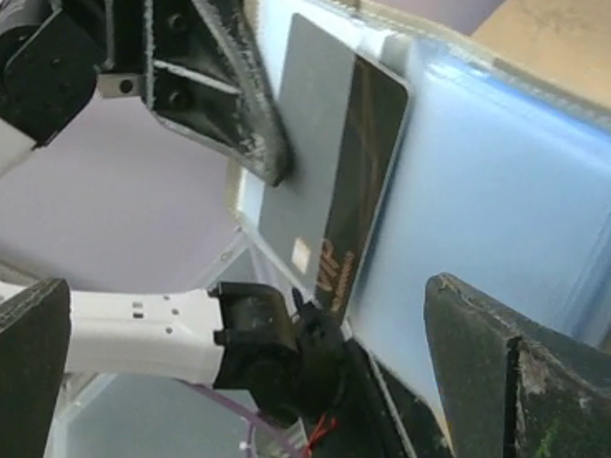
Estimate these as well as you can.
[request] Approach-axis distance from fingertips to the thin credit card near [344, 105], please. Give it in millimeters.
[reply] Close to 56 millimeters.
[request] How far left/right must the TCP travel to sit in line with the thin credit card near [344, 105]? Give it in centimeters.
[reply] 2.7 centimeters right, roughly.
